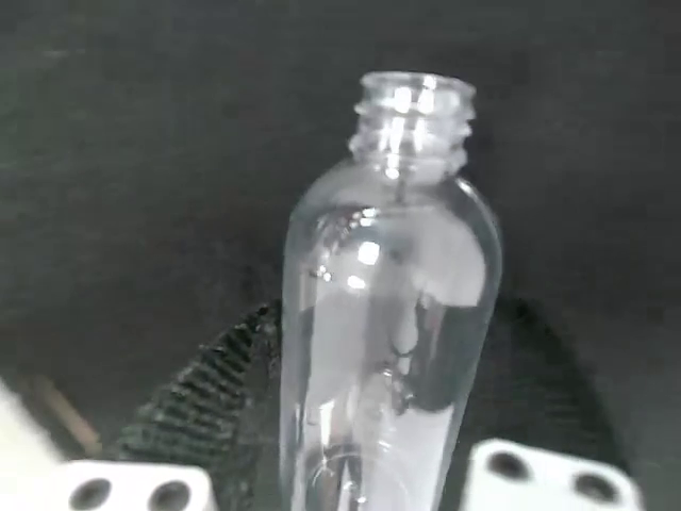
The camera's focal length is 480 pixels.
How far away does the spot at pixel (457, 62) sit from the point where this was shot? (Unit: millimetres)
Looks like 95 millimetres.
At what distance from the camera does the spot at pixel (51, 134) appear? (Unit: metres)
Estimated at 0.107 metres.
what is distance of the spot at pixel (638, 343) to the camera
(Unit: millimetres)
Looks like 123 millimetres.
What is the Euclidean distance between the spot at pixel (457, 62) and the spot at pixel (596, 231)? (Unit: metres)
Approximately 0.051 metres.
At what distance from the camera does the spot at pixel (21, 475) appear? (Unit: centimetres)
About 15.8 centimetres.
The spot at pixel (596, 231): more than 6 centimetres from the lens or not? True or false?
true
